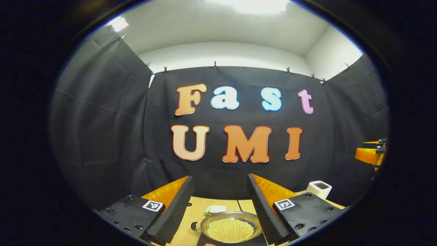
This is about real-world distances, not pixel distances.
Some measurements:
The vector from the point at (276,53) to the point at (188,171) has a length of 290.1 centimeters.
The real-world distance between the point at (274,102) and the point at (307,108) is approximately 40.7 centimeters.
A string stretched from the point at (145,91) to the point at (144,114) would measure 34.4 centimeters.
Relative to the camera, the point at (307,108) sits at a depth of 89.4 centimeters.
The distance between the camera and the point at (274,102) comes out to 96.2 centimeters.
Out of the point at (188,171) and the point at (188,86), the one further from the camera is the point at (188,86).
